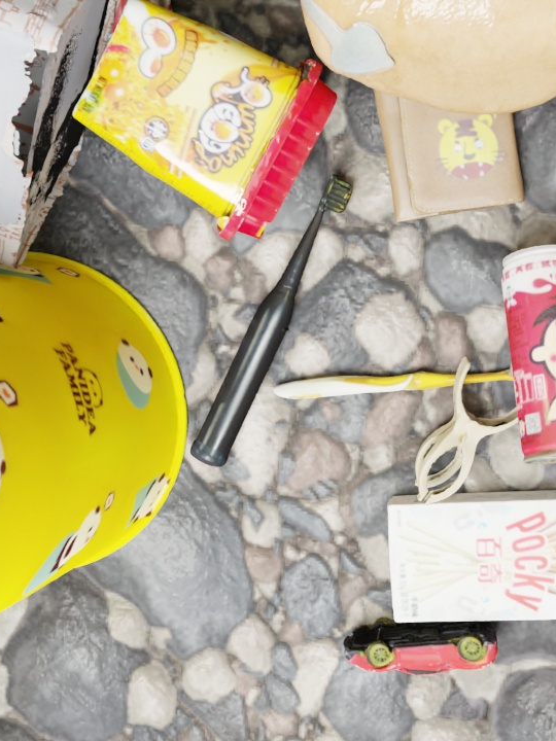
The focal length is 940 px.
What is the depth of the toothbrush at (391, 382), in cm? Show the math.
Edges: (272, 391), (511, 372)
True size parallel to the image plane ≈ 16.2 cm
Size in the image = √((511 - 272)² + (391 - 372)²) = 240 px
Depth = focal length × true size / size in the image = 940 × 16.2 / 240 = 63.5 cm
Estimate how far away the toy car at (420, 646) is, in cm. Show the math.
Edges: (342, 643), (498, 649)
True size parallel to the image plane ≈ 10.7 cm
Size in the image = √((498 - 342)² + (649 - 643)²) = 156 px
Depth = focal length × true size / size in the image = 940 × 10.7 / 156 = 64.5 cm
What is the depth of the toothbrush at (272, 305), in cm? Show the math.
Edges: (338, 175), (204, 463)
True size parallel to the image plane ≈ 21.5 cm
Size in the image = √((338 - 204)² + (463 - 175)²) = 318 px
Depth = focal length × true size / size in the image = 940 × 21.5 / 318 = 63.6 cm
